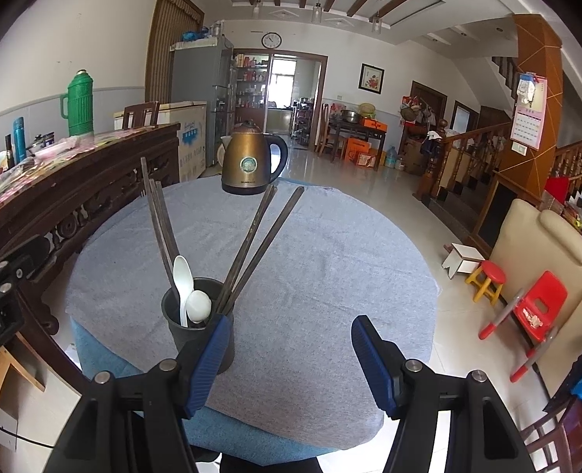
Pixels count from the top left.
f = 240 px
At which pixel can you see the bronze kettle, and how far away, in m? 251,159, 0.69 metres
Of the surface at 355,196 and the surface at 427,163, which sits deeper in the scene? The surface at 427,163.
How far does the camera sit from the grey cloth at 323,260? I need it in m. 0.49 metres.
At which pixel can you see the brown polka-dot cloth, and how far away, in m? There isn't a brown polka-dot cloth in this view.
